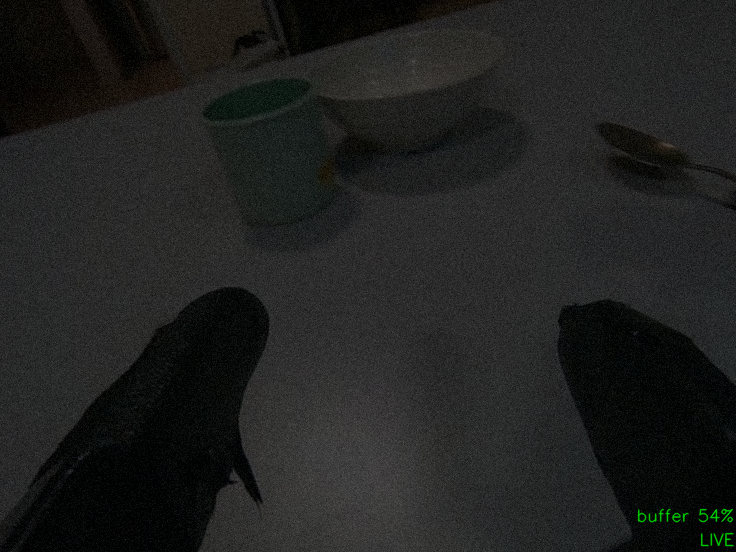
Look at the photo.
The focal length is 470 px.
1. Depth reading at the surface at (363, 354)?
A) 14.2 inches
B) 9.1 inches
B) 9.1 inches
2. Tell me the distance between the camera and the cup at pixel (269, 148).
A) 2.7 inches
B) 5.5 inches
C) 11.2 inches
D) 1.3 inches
C) 11.2 inches
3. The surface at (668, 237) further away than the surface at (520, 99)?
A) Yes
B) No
B) No
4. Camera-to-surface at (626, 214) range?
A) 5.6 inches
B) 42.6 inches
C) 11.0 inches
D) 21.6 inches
C) 11.0 inches
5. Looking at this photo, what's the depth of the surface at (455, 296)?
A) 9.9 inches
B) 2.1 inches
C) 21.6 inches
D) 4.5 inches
A) 9.9 inches
